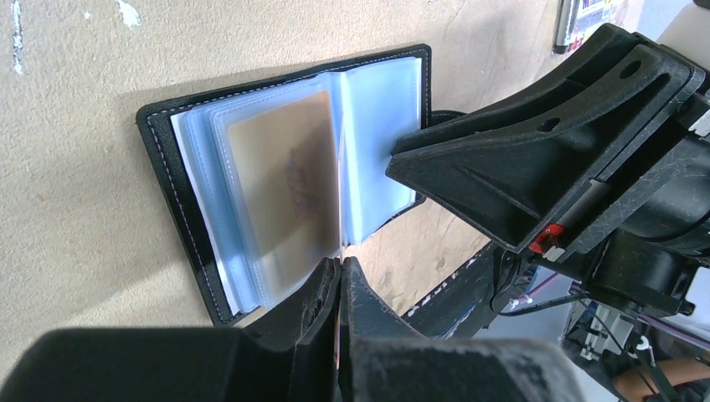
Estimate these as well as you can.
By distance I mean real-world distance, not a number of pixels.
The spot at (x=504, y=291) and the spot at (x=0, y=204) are 43 centimeters apart.
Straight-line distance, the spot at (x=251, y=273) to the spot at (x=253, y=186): 4 centimeters.
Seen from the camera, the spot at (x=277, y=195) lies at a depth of 16 centimeters.
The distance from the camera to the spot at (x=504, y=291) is 42 centimeters.
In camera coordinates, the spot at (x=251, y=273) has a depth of 17 centimeters.
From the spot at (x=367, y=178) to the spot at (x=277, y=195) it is 6 centimeters.
